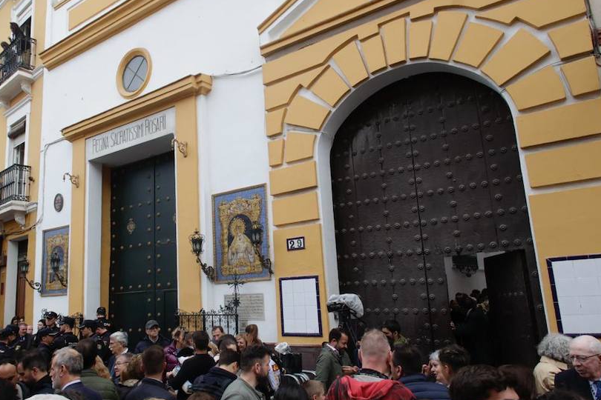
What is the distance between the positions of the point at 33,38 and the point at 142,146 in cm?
703

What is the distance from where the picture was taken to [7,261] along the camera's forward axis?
13.6 m

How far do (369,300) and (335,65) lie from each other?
11.9ft

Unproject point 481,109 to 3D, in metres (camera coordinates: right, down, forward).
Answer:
(2.44, -1.23, 7.33)

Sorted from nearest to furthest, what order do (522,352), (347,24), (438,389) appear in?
(438,389) → (522,352) → (347,24)

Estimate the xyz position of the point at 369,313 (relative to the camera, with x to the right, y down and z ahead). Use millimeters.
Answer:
(990, 1666, 7611)

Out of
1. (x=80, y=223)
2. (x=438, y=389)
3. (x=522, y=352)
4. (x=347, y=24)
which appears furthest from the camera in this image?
(x=80, y=223)

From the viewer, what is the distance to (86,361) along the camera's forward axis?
4.75 meters

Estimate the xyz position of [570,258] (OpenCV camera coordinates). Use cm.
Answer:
(294, 66, 598)

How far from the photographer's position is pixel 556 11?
21.3ft

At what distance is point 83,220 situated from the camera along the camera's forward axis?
36.0ft

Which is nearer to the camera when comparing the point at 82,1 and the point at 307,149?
the point at 307,149

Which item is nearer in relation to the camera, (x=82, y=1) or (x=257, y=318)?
(x=257, y=318)

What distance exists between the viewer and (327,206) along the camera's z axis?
26.2 feet

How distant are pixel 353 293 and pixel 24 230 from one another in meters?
9.88

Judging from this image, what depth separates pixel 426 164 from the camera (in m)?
7.57

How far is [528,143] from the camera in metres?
6.42

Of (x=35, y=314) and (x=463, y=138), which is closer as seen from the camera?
(x=463, y=138)

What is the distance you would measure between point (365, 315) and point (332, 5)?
4.80 m

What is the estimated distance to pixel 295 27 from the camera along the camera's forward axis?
8.62 metres

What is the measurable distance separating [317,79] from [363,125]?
1026 mm

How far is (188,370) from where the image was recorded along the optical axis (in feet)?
15.1

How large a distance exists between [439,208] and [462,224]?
376 millimetres
